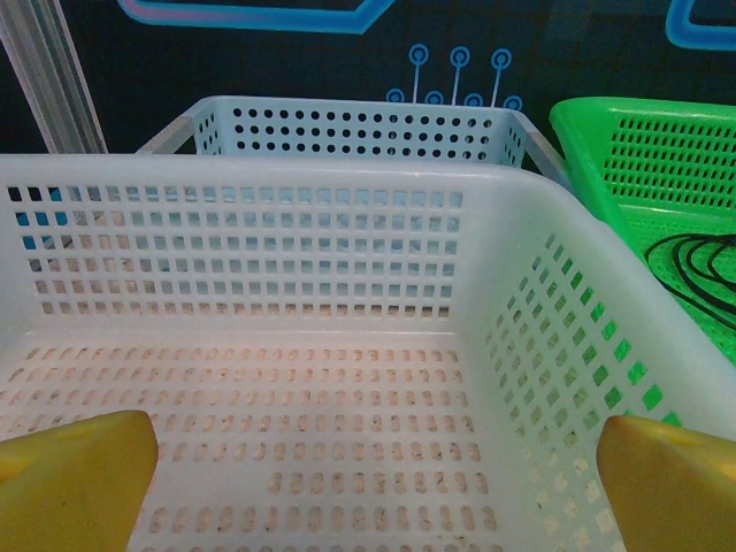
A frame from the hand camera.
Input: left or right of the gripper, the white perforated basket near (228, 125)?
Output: left
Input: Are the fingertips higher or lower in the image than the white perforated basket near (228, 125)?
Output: lower
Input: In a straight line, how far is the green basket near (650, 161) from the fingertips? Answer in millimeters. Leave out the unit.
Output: 434
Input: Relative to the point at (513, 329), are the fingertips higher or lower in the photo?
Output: lower
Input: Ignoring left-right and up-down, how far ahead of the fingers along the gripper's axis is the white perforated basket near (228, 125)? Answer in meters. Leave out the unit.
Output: 0.384
